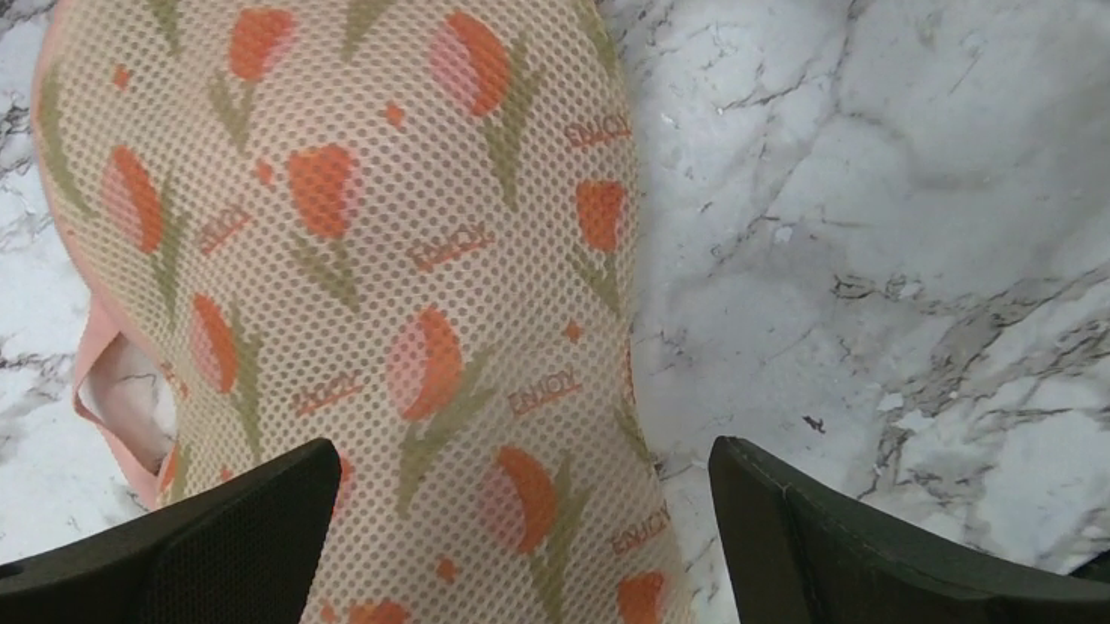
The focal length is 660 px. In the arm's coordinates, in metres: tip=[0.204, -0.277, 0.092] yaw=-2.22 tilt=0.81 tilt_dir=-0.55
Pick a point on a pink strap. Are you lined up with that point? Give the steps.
Pink strap: at (133, 471)
Spot straight below the gripper: (538, 428)
Offset right in the image ≈ -0.156 m
Offset up in the image ≈ -0.026 m
Image right, in the arm's axes = (cos(yaw), sin(yaw)) = (cos(-2.22), sin(-2.22)) = (-0.605, -0.797)
Image up, in the arm's axes = (-sin(yaw), cos(yaw)) = (0.797, -0.605)
Move = offset right × image right + offset up × image up = -0.156 × (-0.605, -0.797) + (-0.026) × (0.797, -0.605) = (0.074, 0.140) m
Target = tip + move = (0.204, -0.277) + (0.074, 0.140) = (0.278, -0.137) m
Length of the move = √(0.074² + 0.140²) = 0.158 m
Lined up (within 0.02 m)? 0.158 ≥ 0.02, so no
